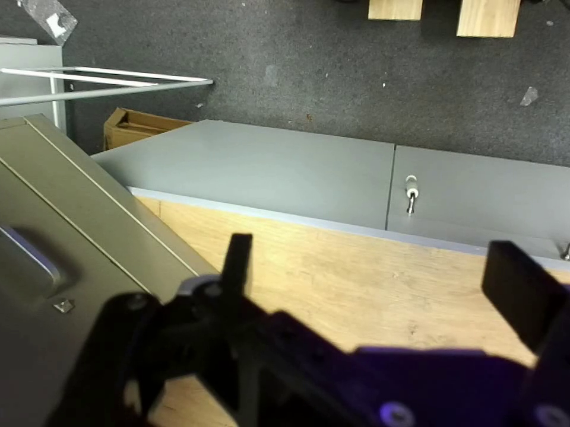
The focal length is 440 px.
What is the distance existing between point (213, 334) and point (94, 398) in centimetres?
2.9

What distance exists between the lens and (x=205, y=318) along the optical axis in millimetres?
111

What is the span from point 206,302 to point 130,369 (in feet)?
0.093

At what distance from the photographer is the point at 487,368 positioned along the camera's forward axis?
93mm

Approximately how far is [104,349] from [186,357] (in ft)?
0.079

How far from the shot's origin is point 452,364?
95mm

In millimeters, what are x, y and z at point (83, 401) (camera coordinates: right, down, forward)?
(-39, 36, 84)

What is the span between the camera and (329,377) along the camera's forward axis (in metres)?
0.082

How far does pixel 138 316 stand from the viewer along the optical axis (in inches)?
4.32

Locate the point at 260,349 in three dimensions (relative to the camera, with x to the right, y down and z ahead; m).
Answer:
(-0.005, 0.028, 0.091)

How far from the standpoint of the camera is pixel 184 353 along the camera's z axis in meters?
0.115

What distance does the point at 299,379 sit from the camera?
0.083m

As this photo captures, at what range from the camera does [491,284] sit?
0.157 metres

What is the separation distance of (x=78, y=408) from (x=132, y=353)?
17 millimetres

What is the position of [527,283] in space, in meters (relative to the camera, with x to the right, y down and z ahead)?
(0.073, 0.021, 0.133)

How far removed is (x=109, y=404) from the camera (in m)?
0.082
